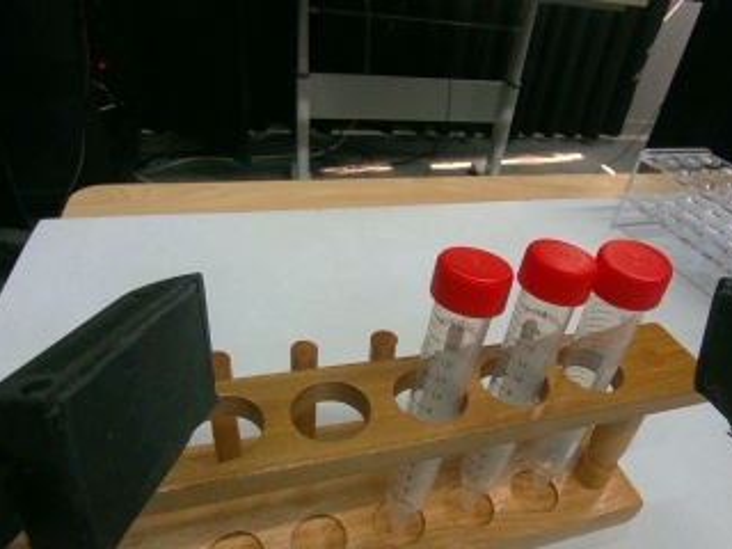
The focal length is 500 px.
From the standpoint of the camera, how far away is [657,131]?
1422 millimetres

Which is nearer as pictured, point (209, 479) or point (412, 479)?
point (209, 479)

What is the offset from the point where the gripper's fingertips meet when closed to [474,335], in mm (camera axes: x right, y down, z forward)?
(10, 8, 19)

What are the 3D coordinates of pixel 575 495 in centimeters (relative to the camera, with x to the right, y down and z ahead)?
(8.9, 9.3, 20.2)

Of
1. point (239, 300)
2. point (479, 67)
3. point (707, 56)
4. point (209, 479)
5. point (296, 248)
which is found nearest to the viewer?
point (209, 479)

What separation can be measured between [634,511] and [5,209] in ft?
4.973

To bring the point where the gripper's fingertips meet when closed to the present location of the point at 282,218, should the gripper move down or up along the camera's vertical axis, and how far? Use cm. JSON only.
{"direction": "up", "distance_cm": 5.2}

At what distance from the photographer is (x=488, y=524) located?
0.190 m

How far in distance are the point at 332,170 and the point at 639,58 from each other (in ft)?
5.234

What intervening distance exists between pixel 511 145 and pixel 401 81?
33.63 inches

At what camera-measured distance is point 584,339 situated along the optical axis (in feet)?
0.491

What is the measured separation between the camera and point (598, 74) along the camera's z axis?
2.288 metres

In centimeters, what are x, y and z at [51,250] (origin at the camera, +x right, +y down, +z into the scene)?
(-20.5, -1.6, 34.2)

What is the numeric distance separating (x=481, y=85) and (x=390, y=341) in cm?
175.6

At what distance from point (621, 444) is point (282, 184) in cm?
38.9

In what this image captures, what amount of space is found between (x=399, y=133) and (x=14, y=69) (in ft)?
4.863

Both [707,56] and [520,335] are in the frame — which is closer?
[520,335]

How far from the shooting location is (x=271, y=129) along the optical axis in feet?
7.256

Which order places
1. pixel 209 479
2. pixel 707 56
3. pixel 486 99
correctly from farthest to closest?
pixel 486 99 → pixel 707 56 → pixel 209 479

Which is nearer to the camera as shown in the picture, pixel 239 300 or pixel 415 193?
pixel 239 300

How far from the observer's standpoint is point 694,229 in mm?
351

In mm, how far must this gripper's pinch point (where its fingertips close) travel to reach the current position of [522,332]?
43

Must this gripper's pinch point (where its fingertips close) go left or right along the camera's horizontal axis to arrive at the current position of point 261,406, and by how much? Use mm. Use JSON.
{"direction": "left", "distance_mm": 49}

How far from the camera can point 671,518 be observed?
21.1 centimetres

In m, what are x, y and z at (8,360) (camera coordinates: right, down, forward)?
(-0.179, 0.043, 0.264)

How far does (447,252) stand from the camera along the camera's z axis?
0.432ft

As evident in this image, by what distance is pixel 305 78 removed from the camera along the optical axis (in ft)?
5.189
